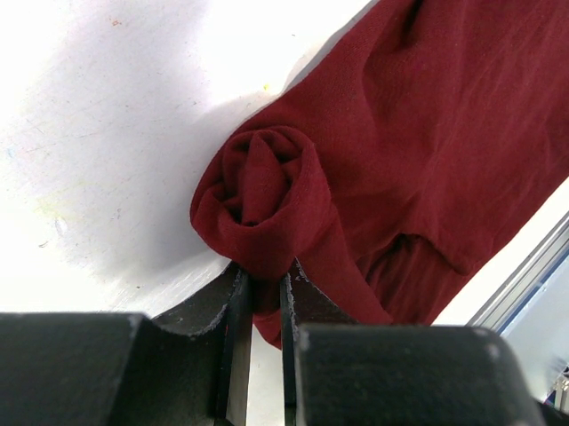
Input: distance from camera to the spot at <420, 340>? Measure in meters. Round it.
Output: 0.03 meters
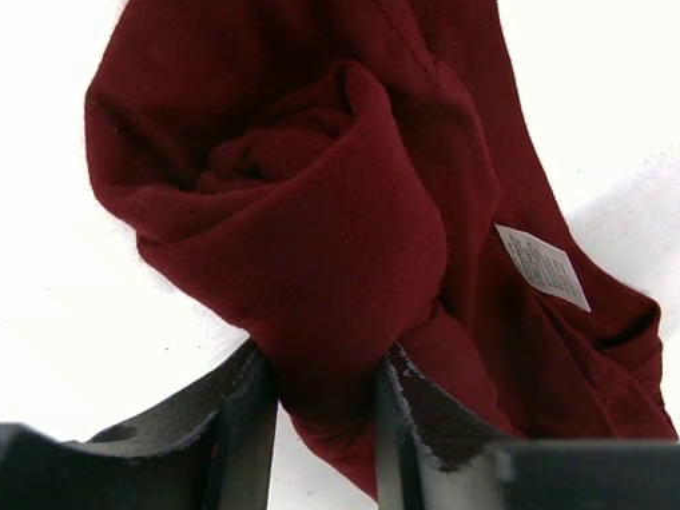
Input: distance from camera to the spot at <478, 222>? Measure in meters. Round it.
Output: 0.17 meters
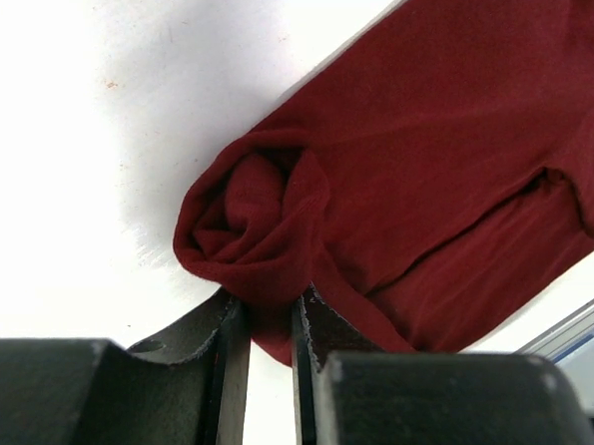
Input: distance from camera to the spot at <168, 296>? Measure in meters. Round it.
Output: 0.16 meters
